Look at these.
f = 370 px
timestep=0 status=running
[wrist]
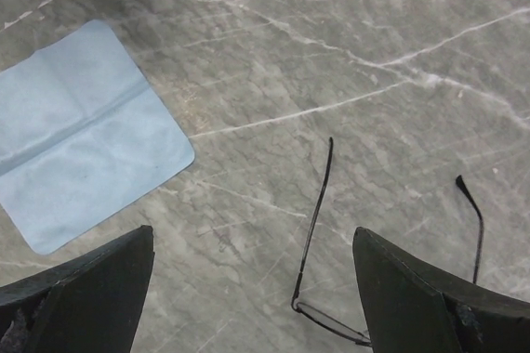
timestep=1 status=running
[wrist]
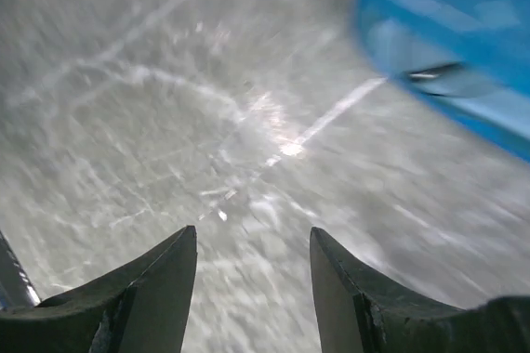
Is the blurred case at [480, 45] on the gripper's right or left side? Right
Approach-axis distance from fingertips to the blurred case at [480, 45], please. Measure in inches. ~3.5 inches
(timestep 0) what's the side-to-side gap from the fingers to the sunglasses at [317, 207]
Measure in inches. Right 1.8 inches
